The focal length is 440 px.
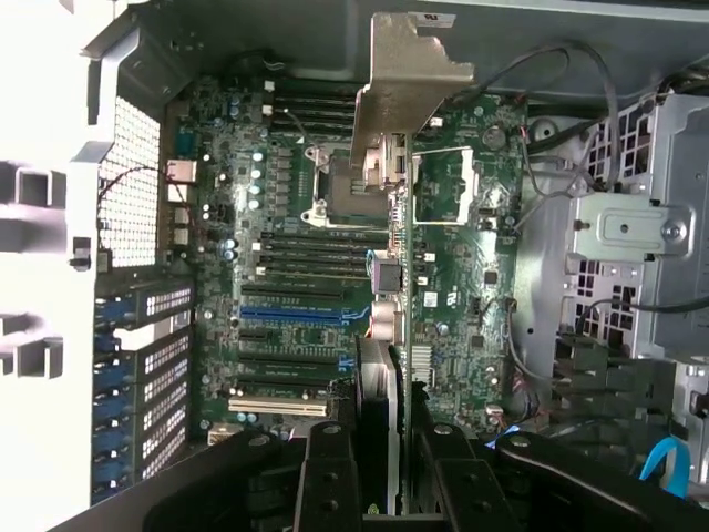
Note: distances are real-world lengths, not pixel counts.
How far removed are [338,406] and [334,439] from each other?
2.6 cm

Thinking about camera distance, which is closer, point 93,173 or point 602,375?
point 93,173

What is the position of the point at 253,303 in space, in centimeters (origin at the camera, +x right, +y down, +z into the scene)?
(-8.9, 2.8, 38.8)

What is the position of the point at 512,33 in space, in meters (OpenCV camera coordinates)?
(0.104, -0.155, 0.282)

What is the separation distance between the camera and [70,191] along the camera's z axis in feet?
0.775

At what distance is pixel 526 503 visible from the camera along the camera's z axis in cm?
9.6

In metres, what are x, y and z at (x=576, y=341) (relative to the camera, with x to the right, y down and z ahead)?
(0.171, 0.054, 0.331)

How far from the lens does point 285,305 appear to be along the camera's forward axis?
38.8cm

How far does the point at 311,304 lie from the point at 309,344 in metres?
0.036

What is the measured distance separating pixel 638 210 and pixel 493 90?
6.14 inches

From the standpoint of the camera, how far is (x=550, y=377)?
0.390 m

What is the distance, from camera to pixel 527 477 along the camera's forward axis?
0.095m

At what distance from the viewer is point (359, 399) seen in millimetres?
130

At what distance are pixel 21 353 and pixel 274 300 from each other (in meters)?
0.221

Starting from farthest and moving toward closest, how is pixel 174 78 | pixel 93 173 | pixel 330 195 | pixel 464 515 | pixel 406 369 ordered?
1. pixel 330 195
2. pixel 174 78
3. pixel 93 173
4. pixel 406 369
5. pixel 464 515

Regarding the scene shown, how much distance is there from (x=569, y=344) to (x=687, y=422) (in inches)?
3.84

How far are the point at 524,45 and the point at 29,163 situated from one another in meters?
0.433

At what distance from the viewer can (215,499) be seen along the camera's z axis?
0.284ft

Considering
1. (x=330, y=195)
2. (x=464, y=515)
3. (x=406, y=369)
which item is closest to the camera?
(x=464, y=515)

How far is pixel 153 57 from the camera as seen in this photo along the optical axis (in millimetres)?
274

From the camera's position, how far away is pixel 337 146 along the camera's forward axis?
38.2 cm

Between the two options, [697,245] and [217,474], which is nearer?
[217,474]

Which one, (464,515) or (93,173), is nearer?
(464,515)
